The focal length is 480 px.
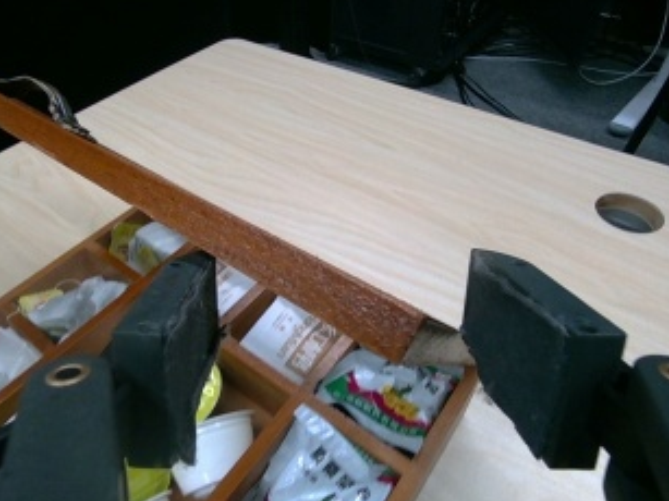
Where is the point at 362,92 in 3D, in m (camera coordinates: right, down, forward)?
(0.032, -0.184, 0.553)

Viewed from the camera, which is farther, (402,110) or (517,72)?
(517,72)

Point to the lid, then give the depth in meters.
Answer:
(319, 286), 0.080 meters

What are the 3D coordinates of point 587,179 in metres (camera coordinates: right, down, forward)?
(0.223, -0.063, 0.435)

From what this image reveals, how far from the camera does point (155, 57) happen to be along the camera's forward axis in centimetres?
77.9

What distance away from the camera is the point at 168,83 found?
1.908 ft

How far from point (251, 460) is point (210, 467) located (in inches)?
0.89

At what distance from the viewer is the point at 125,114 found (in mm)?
532

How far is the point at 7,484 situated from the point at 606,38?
2430 millimetres

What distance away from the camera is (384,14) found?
174.3 cm

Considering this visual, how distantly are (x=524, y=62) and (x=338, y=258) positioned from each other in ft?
6.345

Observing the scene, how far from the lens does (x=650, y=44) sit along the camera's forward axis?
1.948m

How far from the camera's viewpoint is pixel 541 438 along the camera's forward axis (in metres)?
0.072

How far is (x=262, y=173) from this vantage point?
0.448 metres

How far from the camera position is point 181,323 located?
6.7 cm

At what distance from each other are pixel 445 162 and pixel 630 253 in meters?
0.168

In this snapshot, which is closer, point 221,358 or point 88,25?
point 221,358

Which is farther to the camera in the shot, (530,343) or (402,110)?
(402,110)
